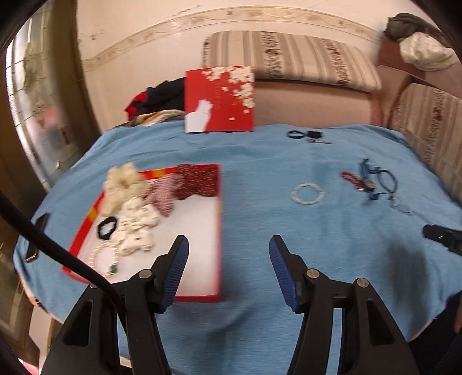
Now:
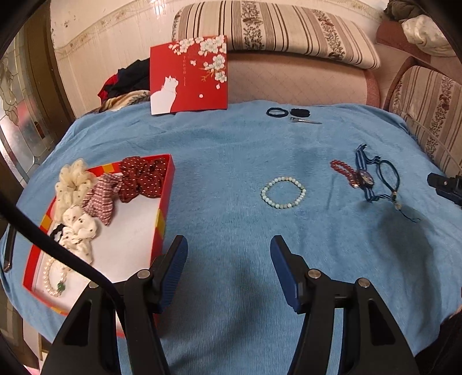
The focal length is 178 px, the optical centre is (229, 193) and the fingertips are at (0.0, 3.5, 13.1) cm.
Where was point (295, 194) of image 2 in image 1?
[315, 195]
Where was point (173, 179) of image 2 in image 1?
[221, 184]
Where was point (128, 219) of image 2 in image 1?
[186, 212]
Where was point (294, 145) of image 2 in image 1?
[312, 160]
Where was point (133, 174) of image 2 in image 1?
[192, 177]
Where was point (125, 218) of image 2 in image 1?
[183, 211]
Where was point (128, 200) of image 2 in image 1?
[184, 198]
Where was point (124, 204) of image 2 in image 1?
[180, 200]
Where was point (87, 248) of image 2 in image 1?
[149, 233]
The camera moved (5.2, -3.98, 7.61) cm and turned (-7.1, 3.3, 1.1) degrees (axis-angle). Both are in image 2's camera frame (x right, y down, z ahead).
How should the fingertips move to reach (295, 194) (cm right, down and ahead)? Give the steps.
Match in image 1: (315, 195)
Lens distortion: small
With the camera's turn undone = (315, 195) rotated by (7.1, -3.3, -1.1) degrees = (303, 172)
Disparity in y = 172 − 194 = -22 px
Pixels from centre = 172 − 193 = -21 px
Depth = (focal length × move down − pixels from centre × move ahead) ÷ disparity = (178 × (-3.98) − (-21) × 7.61) ÷ (-22) = (-708.44 − (-159.81)) ÷ (-22) = -548.63 ÷ (-22) = 24.9 cm
Right of the camera ≈ 9.7 cm
Down from the camera ≈ 0.2 cm
Offset = (right, down, depth) − fingertips = (9.7, 0.2, 24.9) − (0.0, 3.5, 13.1) = (9.7, -3.3, 11.8) cm
Would the fingertips close on that exact spot? no
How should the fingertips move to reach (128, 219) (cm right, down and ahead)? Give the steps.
Match in image 1: (186, 212)
Lens distortion: too large to triangulate
Depth by eye ≈ 22.3 cm
Right of the camera ≈ -14.4 cm
Down from the camera ≈ 3.7 cm
Offset = (right, down, depth) − fingertips = (-14.4, 3.7, 22.3) − (0.0, 3.5, 13.1) = (-14.4, 0.2, 9.2) cm
Would the fingertips close on that exact spot? no
